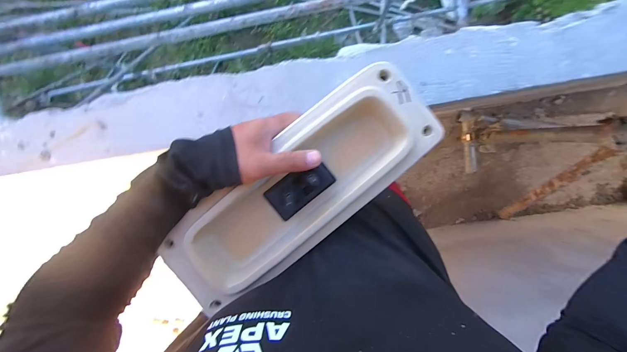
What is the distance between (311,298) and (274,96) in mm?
348

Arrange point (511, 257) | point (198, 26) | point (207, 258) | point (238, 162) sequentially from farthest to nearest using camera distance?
point (198, 26), point (511, 257), point (207, 258), point (238, 162)

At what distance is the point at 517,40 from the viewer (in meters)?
0.440

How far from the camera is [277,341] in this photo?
211 mm

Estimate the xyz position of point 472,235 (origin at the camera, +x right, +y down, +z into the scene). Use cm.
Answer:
(74.6, 27.8, 128.3)

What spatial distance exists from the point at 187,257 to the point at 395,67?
1.346ft

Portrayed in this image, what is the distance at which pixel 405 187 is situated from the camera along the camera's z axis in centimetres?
143.6

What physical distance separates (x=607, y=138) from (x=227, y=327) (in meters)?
0.948

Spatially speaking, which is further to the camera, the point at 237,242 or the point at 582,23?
the point at 582,23

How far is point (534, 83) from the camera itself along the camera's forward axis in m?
0.445

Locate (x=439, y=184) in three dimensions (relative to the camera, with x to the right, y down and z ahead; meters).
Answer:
(0.656, 0.042, 1.424)

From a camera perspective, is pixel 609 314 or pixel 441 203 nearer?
pixel 609 314

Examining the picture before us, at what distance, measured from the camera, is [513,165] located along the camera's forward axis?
4.484ft

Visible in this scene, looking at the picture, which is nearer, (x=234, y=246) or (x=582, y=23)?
(x=234, y=246)

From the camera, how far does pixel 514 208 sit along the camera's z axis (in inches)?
49.97

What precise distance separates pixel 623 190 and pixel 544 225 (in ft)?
1.728

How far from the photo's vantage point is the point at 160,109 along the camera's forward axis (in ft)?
1.666

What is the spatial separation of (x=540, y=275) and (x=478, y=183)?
1.918 feet

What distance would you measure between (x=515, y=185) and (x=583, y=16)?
1.174 m

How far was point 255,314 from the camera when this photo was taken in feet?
0.766

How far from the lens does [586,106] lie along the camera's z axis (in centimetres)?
140.5

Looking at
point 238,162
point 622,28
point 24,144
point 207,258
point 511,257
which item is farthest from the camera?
point 511,257

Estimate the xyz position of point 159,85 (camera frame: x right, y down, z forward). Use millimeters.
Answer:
(-281, -164, 499)
